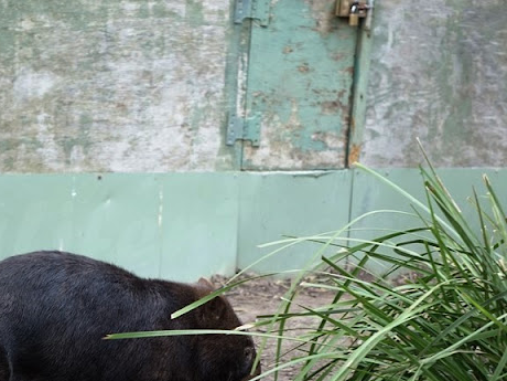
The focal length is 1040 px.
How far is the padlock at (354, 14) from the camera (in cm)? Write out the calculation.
Edge pixels: (355, 0), (355, 26)
True size ~ 20.9 cm
Size in the image = 26 - 0 = 26 px
Depth = focal length * true size / size in the image = 1040 * 20.9 / 26 = 836.0 cm
